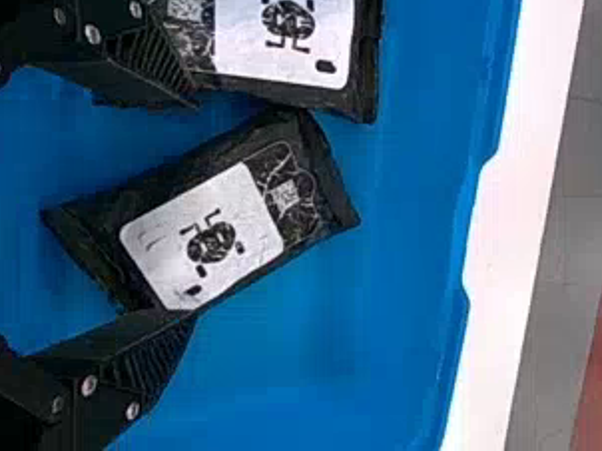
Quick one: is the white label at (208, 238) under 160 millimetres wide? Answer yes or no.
Yes.
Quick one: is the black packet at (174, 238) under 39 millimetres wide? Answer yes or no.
No.
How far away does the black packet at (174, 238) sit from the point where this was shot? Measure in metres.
0.198 metres.
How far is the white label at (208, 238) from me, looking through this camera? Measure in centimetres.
20.7 centimetres.
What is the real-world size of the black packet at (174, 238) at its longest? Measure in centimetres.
13.3 centimetres.
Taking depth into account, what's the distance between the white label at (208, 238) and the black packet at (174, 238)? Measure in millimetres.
16 millimetres.
